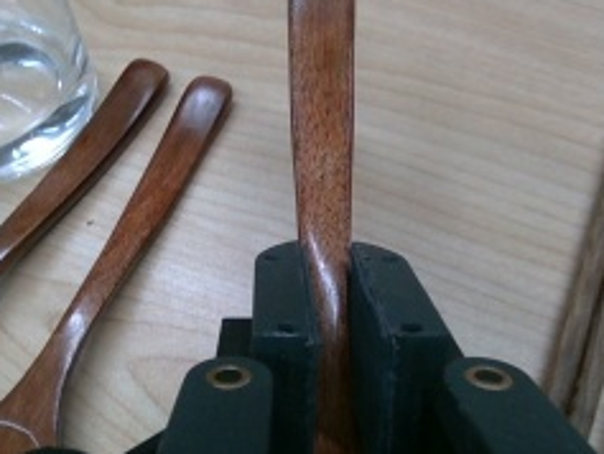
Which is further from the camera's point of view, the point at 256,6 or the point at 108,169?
the point at 256,6

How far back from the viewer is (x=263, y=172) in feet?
0.573

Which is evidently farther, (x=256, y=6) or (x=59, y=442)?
(x=256, y=6)

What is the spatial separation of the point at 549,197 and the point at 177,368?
4.66 inches

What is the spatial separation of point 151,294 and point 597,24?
0.582 feet

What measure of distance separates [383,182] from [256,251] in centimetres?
4.5

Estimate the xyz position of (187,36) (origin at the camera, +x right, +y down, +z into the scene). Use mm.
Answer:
(-42, -69, 204)

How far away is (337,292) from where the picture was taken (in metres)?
0.097

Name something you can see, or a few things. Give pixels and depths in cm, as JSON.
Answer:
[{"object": "wooden spoon", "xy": [319, 87], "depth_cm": 10.4}]

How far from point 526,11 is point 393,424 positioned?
0.178m

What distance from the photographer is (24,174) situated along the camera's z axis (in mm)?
176

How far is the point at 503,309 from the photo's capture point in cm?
15.1

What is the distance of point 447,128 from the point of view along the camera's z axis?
0.592 ft

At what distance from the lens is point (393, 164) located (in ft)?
0.573

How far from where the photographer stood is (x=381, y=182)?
0.171 meters

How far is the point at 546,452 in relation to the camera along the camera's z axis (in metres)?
0.056

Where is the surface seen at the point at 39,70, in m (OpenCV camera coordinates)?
(-0.081, -0.048, 0.169)

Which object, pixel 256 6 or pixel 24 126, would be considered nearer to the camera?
pixel 24 126
